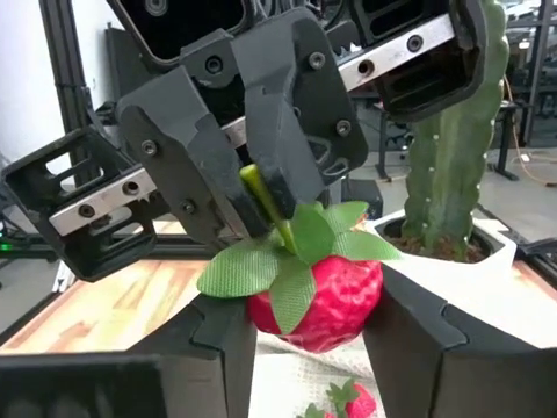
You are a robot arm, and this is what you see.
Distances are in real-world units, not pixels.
The direct distance between pixel column 374, row 166 and pixel column 368, row 309 works out to 434.8 cm.
The direct distance between pixel column 310, row 388 and pixel column 16, row 26 works out to 439.3 cm.
The direct distance between pixel column 288, row 19 and pixel column 389, row 395 works out to 11.1 cm.
From where the picture was taken, pixel column 374, row 166 is about 426.8 cm away.
The camera depth at pixel column 310, row 388 is 37.2 cm.
In camera coordinates, pixel column 368, row 309 has a depth of 8.3 cm.
In this image, the depth of pixel column 288, row 19 is roughly 12.1 cm.
